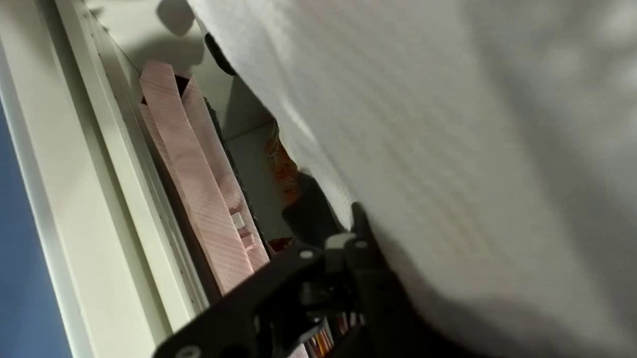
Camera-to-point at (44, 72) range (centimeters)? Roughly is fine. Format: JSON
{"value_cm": 35}
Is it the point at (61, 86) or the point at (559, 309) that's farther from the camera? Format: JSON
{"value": "point at (61, 86)"}
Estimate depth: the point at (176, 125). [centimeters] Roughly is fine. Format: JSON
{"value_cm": 40}
